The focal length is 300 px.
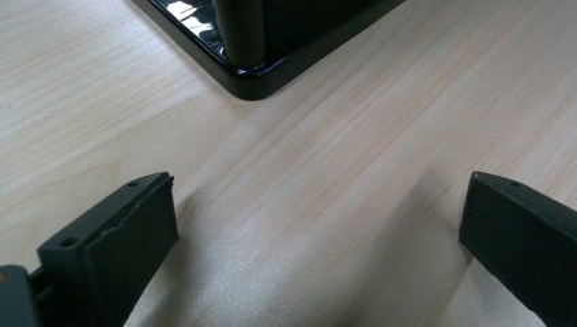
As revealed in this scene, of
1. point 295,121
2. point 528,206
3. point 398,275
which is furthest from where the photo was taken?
point 295,121

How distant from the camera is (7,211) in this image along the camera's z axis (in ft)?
0.327

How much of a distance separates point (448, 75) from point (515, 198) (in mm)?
78

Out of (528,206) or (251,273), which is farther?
(251,273)

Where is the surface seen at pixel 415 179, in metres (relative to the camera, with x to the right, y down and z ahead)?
(0.046, 0.006, 0.106)

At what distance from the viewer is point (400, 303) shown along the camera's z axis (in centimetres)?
8.8

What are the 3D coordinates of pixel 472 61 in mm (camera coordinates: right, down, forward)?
(83, -46, 132)

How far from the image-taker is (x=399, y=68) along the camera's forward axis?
0.424 ft

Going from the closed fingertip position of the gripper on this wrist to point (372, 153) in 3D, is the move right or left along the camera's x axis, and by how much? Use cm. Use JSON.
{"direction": "right", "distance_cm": 2.2}

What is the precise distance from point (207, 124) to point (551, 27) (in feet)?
0.551

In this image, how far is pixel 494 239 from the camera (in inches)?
2.91

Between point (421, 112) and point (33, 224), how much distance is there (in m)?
0.146

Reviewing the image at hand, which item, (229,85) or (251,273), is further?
(229,85)

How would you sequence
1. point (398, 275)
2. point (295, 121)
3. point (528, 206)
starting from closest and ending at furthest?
point (528, 206) < point (398, 275) < point (295, 121)

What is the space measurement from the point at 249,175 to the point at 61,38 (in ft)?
0.376

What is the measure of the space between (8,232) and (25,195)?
0.013 metres

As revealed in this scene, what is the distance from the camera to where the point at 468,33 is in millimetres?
140

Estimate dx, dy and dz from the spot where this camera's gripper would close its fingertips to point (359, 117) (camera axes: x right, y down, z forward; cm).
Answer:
(1.9, -2.6, 0.4)

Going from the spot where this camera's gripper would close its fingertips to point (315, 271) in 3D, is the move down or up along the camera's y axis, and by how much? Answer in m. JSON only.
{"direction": "down", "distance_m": 0.026}

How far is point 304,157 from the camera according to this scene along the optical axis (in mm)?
110

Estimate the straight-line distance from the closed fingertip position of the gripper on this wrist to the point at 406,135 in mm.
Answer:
40

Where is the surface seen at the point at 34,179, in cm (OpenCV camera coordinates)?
(-9.1, 0.6, 10.5)

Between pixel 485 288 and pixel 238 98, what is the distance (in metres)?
0.108

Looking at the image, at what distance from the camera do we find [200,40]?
120 millimetres

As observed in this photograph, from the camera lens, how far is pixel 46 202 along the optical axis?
101 millimetres

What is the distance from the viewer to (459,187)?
105 mm

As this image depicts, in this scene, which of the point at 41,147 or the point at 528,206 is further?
the point at 41,147
